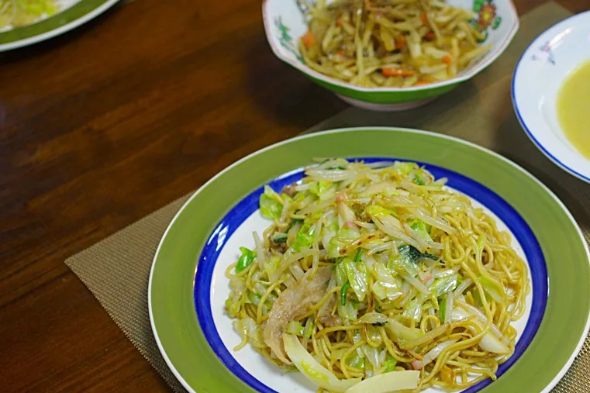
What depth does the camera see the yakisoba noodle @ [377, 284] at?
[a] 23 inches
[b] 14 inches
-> a
